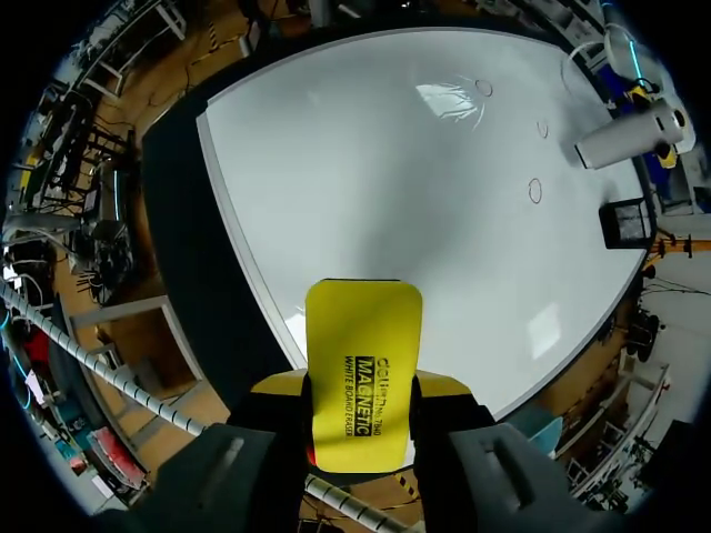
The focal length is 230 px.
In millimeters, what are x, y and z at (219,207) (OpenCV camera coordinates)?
(-160, -73, 222)

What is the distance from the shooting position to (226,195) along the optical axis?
22.1 cm

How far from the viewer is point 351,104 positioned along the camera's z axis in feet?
0.72

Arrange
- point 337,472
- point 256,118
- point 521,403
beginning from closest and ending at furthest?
point 337,472
point 256,118
point 521,403

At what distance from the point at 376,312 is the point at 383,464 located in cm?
8.1

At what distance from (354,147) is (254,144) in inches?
4.55

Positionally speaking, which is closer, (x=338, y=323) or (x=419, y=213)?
(x=338, y=323)

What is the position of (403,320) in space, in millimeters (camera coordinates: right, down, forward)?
(17, 19, 90)

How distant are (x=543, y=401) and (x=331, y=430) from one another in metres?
0.37

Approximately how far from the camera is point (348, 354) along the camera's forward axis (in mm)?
90

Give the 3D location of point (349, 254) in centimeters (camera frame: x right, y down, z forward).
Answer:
(-1.2, -1.7, 22.7)

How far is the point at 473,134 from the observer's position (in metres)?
0.22

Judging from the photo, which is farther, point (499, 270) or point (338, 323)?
point (499, 270)

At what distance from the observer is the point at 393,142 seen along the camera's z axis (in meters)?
0.22

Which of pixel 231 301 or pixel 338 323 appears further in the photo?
pixel 231 301

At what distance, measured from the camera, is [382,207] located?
0.23 meters

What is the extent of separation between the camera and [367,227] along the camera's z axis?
226 mm

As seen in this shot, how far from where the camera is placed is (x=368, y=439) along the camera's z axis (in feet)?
0.29

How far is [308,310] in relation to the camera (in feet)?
0.30

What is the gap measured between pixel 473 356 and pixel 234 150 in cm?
36.7

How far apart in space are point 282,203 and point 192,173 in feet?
0.47

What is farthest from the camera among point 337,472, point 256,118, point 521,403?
point 521,403

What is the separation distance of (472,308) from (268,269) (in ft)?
0.72
